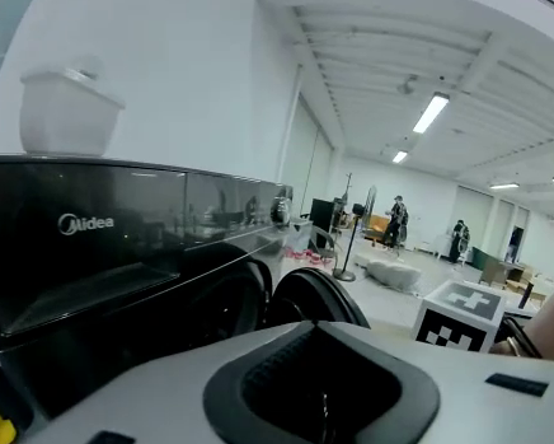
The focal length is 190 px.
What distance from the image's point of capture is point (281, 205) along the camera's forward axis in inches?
18.17

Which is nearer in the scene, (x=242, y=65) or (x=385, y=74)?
(x=242, y=65)

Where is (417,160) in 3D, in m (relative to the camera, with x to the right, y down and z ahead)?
(3.989, -1.830, 4.484)

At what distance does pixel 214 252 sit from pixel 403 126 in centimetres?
437.6

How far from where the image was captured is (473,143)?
2.445 m

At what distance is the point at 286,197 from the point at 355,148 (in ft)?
18.343

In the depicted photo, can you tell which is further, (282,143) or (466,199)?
(466,199)

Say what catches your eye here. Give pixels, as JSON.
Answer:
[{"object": "white container", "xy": [69, 111]}, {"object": "dark front-loading washing machine", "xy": [95, 269]}]

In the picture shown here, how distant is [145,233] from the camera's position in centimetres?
17.9

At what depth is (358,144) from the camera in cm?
494.2

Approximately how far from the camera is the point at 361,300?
2105 millimetres

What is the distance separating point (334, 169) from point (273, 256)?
209.15 inches

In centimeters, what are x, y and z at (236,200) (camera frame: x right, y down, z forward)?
(-6.4, -3.4, 30.6)

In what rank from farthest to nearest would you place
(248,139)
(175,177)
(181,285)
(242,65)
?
(248,139) → (242,65) → (181,285) → (175,177)

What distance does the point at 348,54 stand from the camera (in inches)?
71.51

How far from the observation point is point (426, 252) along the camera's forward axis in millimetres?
4601

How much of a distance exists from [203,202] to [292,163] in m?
3.034

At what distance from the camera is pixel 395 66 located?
1.705 metres
